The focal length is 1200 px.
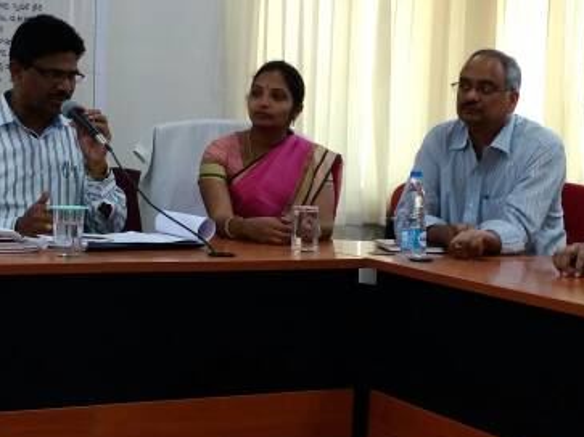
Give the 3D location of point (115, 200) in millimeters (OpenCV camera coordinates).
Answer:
(-518, -55, 3543)

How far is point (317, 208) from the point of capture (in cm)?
362

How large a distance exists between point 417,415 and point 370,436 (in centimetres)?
23

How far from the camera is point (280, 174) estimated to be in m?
3.79

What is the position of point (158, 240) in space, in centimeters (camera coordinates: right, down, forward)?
(-35, 6, 315)

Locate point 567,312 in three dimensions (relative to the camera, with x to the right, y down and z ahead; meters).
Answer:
(0.57, 0.20, 2.49)

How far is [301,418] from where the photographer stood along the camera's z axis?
122 inches

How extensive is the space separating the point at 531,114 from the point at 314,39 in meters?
1.10

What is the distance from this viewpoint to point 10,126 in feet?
11.2

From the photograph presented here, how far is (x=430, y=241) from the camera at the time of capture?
3567 millimetres

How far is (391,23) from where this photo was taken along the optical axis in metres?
5.61

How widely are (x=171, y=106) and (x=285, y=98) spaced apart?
5.06 ft

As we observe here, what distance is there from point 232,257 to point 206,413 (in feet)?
1.28

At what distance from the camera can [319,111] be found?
5.48 m

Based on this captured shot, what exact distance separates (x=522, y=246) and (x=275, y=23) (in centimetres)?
221

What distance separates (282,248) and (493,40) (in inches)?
115

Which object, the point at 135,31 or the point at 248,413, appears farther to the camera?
the point at 135,31

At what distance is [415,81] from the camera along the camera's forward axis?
5.72m

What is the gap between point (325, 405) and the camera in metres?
3.12
